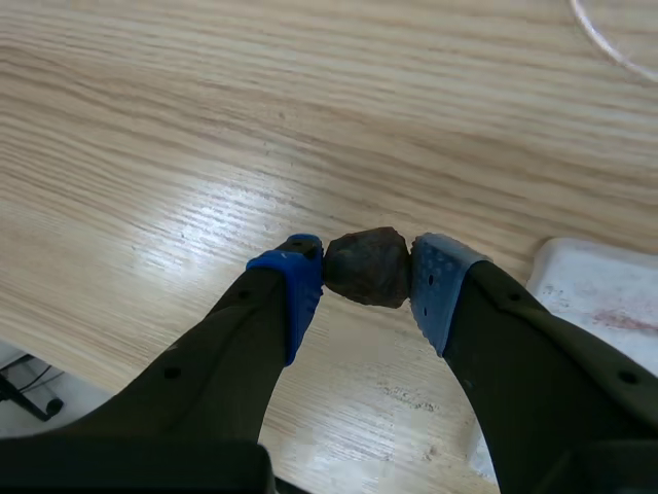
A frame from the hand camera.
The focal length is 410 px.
Distance between the point at <341, 193> and the point at <273, 420> please
(A) 20.1 cm
(B) 47.4 cm
(C) 30.8 cm
(D) 13.0 cm
D
camera to the point at <273, 420> distance pls
(A) 37.5 cm
(B) 11.9 cm
(C) 66.7 cm
(D) 21.1 cm
D
What's the distance to the point at <341, 193> from the camera position?
(A) 5.8 cm
(B) 14.7 cm
(C) 9.2 cm
B
is the point at <37, 352> closer than 10 cm to the camera
(A) No
(B) Yes
A
Quick one: the point at <177, 133> or the point at <547, 102>, which is farther out from the camera?
(A) the point at <177, 133>
(B) the point at <547, 102>
A
Tell me how far into the scene the point at <521, 451> sits, measured from the camera.
(A) 13.8 cm
(B) 9.0 cm
B
I want to know how far the point at <547, 102> is from the point at <177, 133>.
(A) 23.5 cm
(B) 40.6 cm
(C) 13.6 cm
C
